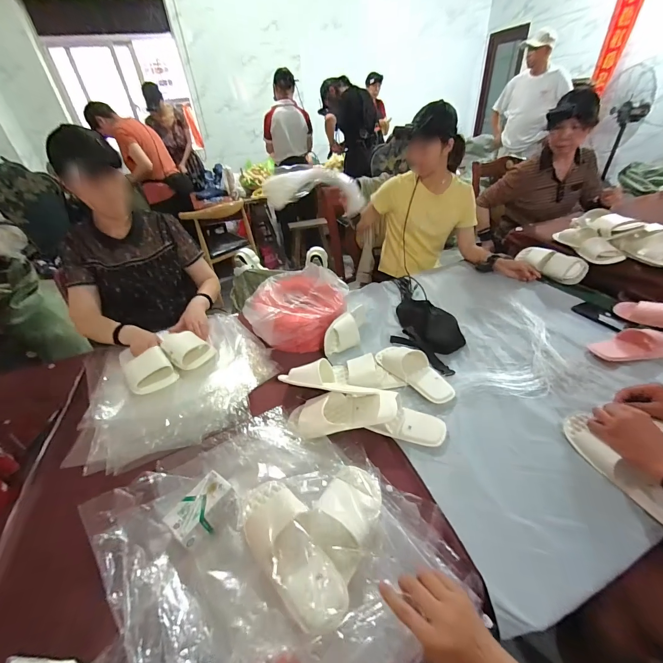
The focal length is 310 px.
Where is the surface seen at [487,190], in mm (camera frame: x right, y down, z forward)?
(737, -668, 1447)

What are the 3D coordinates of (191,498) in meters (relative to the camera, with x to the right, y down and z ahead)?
(-0.250, 0.299, 0.548)

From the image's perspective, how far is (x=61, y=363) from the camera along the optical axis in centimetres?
98.0

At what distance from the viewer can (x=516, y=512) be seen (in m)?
0.54

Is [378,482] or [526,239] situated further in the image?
[526,239]

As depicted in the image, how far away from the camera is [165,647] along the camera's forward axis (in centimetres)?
39.9

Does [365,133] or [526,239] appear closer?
[526,239]

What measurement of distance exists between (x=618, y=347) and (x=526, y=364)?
0.25 m

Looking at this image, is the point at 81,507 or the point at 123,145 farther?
the point at 123,145

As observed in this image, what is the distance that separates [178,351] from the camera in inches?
34.07

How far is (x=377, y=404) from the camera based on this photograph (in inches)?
26.52

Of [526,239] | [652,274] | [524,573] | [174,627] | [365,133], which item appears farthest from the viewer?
[365,133]

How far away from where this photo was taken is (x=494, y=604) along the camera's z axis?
46.8cm

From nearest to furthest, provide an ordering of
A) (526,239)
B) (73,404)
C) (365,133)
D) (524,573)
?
(524,573) → (73,404) → (526,239) → (365,133)

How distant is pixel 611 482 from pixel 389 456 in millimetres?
387

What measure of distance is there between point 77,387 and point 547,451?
1136 millimetres

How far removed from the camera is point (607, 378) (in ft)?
2.33

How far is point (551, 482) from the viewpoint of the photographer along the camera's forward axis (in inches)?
22.18

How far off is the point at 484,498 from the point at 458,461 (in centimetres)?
7.5

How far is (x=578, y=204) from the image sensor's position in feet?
4.46

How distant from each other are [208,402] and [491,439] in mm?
642

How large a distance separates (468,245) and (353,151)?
140.5 cm

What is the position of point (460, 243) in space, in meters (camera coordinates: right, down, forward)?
(0.545, -0.371, 1.296)
